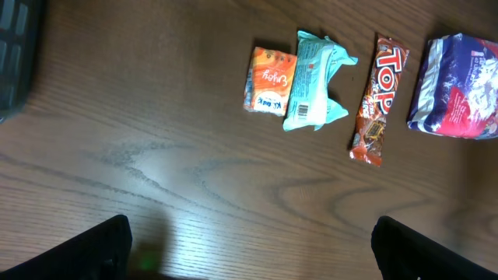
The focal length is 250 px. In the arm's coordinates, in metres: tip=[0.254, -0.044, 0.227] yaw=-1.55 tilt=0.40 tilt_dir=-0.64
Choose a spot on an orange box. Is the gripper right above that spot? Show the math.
Orange box: pixel (271, 82)
Going straight down, the gripper lands at: (203, 140)
Offset right in the picture ~ 0.077 m
Offset up in the picture ~ 0.072 m
Picture right, in the arm's axes = (cos(yaw), sin(yaw)) = (cos(-1.55), sin(-1.55)) = (0.021, -1.000)
Picture up, in the arm's axes = (-sin(yaw), cos(yaw)) = (1.000, 0.021)
Move = offset right * picture right + offset up * picture up = 0.077 * (0.021, -1.000) + 0.072 * (1.000, 0.021) = (0.074, -0.075) m
Goal = tip + move = (0.254, -0.044) + (0.074, -0.075) = (0.328, -0.119) m
Distance to move = sqrt(0.074**2 + (-0.075)**2) = 0.105 m
Lined up (within 0.02 m)? 0.105 >= 0.02, so no
